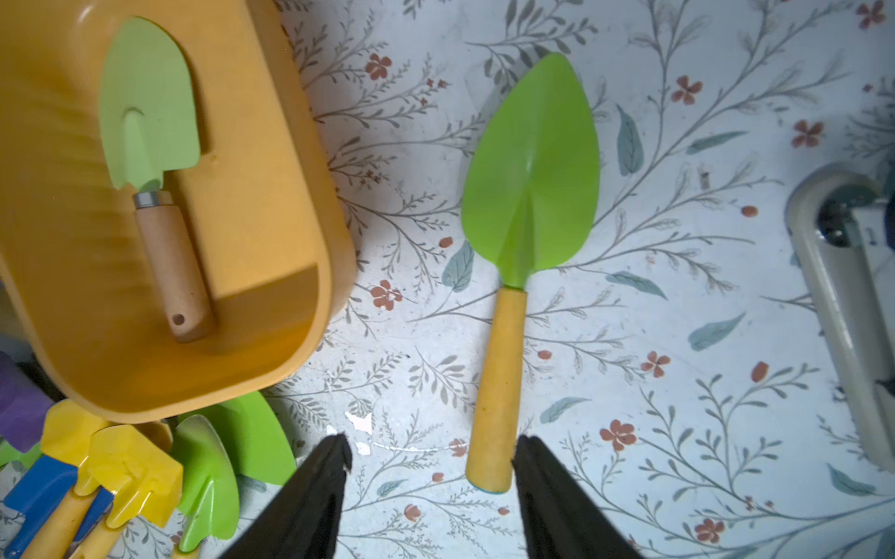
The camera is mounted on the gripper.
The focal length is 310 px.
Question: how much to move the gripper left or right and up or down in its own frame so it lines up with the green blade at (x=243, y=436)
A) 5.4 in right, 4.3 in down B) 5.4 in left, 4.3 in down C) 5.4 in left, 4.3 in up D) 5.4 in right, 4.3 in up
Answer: B)

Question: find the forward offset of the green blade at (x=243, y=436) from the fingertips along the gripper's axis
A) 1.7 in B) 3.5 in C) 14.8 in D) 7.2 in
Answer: B)

